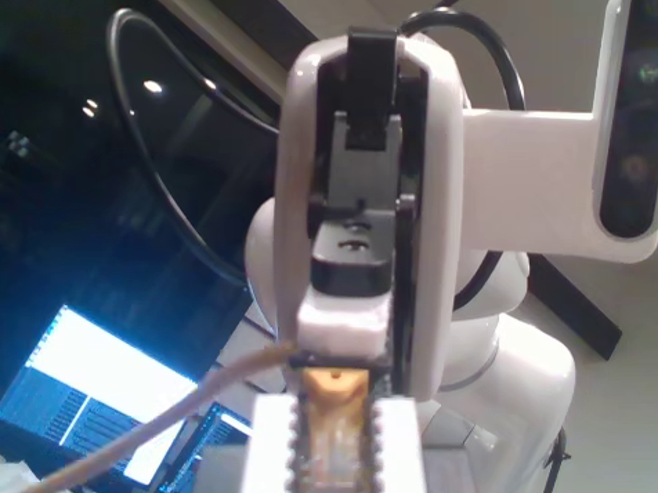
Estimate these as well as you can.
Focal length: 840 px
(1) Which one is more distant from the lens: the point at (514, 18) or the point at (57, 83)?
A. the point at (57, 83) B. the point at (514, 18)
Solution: A. the point at (57, 83)
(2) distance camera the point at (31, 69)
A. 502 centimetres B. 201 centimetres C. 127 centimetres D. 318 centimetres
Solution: D. 318 centimetres
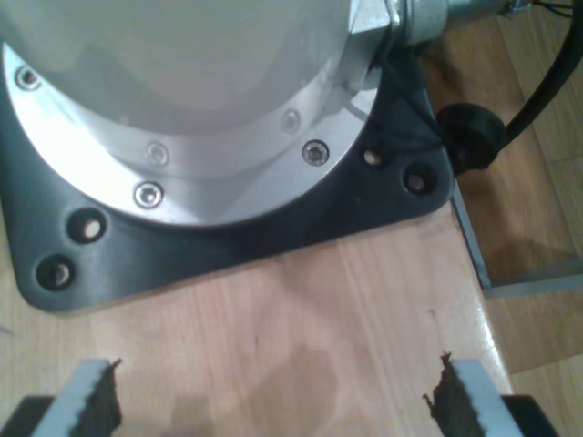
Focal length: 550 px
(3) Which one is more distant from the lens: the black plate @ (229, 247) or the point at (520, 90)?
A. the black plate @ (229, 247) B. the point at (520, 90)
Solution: B. the point at (520, 90)
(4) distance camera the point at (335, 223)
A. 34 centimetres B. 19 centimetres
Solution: B. 19 centimetres
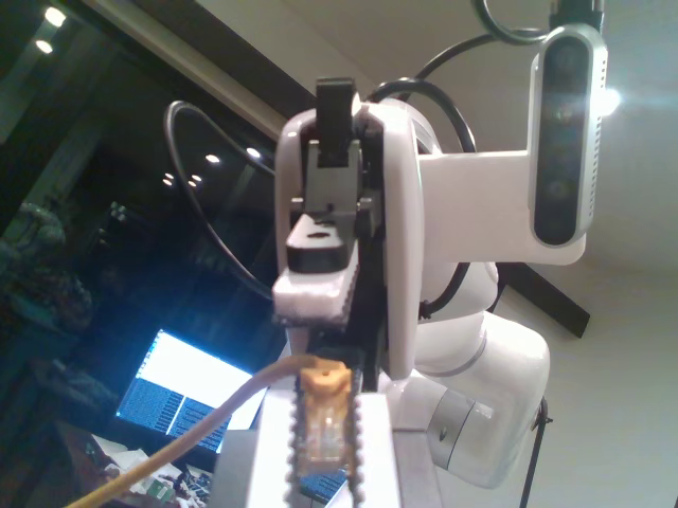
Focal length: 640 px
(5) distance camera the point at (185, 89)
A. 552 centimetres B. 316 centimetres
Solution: B. 316 centimetres
